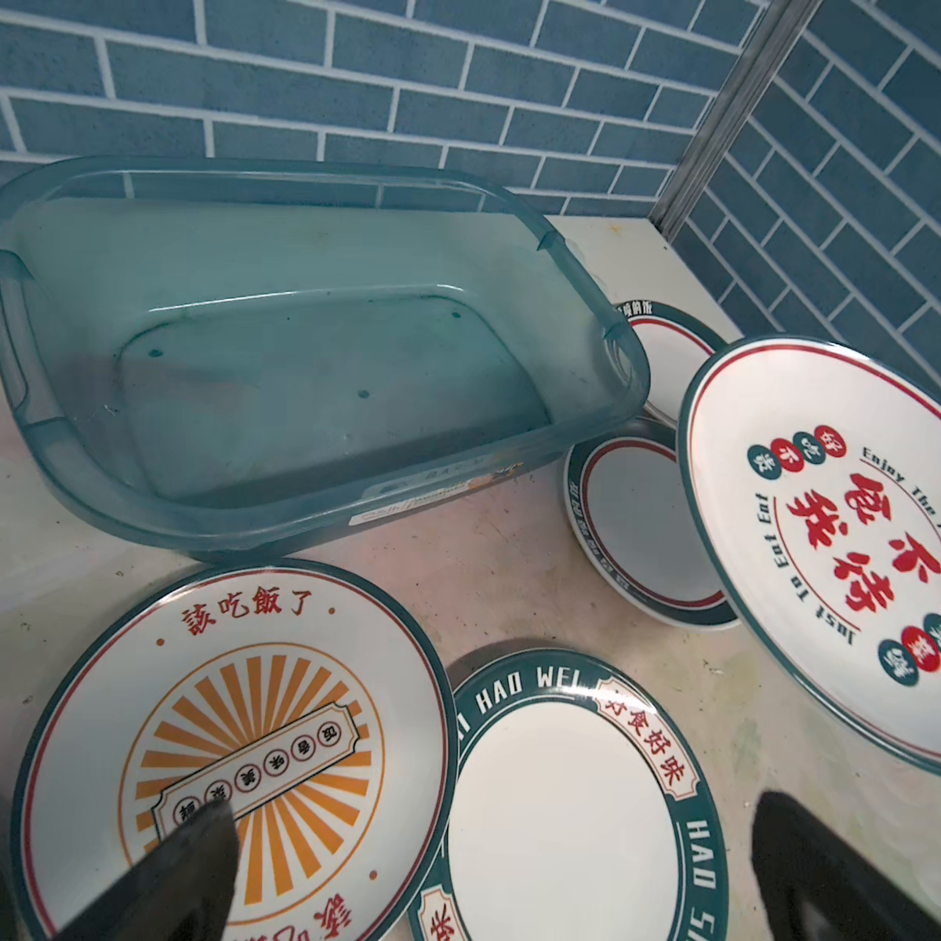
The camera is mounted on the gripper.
To get the teal plastic bin at (296,347) out of the picture by the longest sideways route, do I slide it right or left?
Answer:
right
Which way does the teal plastic bin at (296,347) travel if it's shoved outward, away from the photo's middle, left or right?
Answer:
left
Suppose the image is cut down the middle and the two halves trade places. Would the white plate at (264,691) then sit in the left-hand half?
Answer:
no
